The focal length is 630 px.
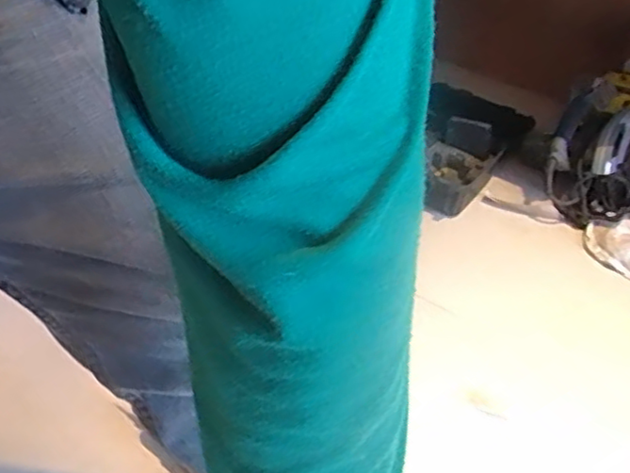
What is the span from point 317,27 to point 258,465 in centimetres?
16.9

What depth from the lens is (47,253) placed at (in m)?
0.387

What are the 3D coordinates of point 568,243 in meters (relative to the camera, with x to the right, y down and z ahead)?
(0.551, 0.015, 1.364)

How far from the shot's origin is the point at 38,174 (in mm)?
370

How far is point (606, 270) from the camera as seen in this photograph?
131.9 cm

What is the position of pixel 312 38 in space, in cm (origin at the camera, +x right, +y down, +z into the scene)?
(-0.1, -4.9, 15.4)

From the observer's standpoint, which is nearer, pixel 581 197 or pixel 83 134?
pixel 83 134

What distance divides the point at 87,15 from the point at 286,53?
0.842 feet

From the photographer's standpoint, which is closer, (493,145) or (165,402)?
(165,402)

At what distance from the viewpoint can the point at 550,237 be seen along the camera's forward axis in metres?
1.381

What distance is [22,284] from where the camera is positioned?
1.361 ft

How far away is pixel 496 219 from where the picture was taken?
1.427 m

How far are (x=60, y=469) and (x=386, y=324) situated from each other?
0.738 metres

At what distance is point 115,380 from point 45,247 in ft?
0.452

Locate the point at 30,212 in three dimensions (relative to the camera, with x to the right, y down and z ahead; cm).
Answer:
(-16.8, -1.4, 37.4)

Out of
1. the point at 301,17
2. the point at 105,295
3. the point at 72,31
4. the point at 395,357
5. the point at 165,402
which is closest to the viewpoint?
the point at 301,17

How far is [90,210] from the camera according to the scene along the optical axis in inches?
15.04

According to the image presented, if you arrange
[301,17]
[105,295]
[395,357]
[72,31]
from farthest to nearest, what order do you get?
[105,295]
[72,31]
[395,357]
[301,17]

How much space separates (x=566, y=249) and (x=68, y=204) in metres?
1.213

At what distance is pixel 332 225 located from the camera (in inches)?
7.28

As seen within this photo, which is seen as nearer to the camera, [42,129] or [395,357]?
[395,357]

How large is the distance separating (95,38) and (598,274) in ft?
4.035

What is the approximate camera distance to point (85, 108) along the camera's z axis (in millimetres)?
368
